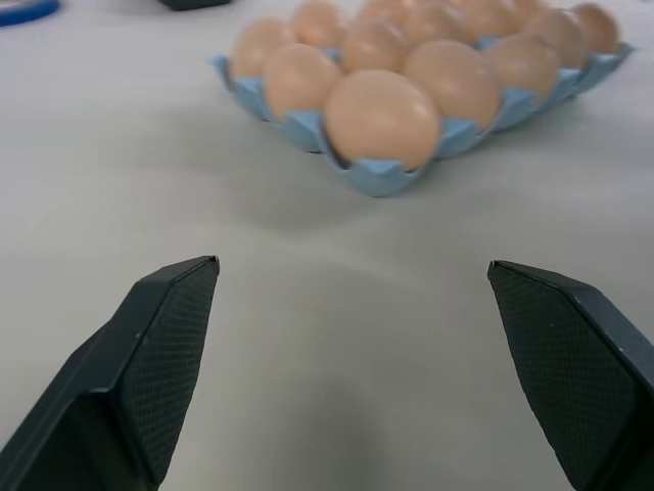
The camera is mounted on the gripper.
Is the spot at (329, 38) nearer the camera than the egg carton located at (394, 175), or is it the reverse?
the egg carton located at (394, 175)

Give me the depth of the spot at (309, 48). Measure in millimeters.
approximately 163 mm

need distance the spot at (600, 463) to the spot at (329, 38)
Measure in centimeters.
approximately 19.3 cm

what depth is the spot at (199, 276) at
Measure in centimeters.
approximately 8.8 cm

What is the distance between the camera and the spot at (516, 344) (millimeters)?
approximately 90 mm

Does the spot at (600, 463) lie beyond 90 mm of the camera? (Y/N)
N

